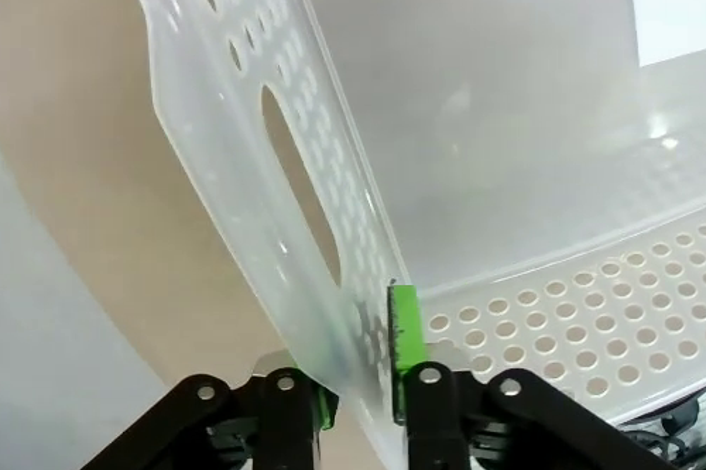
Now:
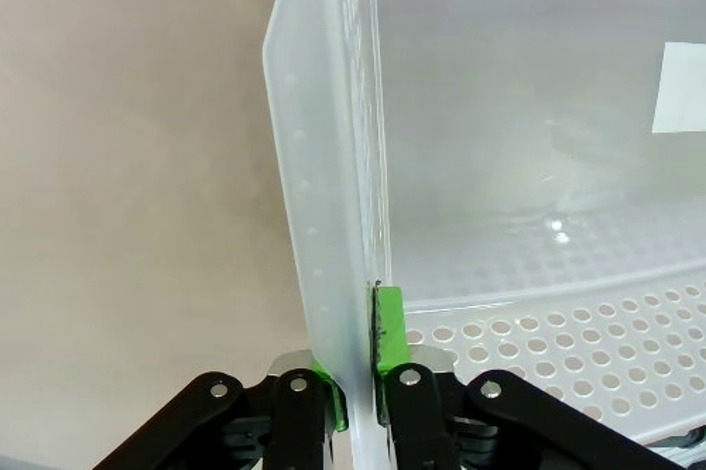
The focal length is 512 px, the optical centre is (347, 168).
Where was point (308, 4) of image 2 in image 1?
moved
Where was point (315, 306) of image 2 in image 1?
moved
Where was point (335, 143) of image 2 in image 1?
moved
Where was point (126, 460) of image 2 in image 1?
on the gripper
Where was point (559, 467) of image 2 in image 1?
on the gripper
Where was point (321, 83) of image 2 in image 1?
moved
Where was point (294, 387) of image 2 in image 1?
on the gripper
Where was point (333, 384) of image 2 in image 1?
on the gripper
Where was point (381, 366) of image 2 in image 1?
on the gripper
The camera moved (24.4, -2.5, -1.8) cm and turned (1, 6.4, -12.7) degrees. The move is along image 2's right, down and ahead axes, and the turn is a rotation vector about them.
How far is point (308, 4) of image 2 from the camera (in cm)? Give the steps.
Same point in image 1: it moved, so can't triangulate
Estimated depth ~ 8.0 cm
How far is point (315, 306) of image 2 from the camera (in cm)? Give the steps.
Same point in image 1: it moved, so can't triangulate
Estimated depth ~ 10.2 cm
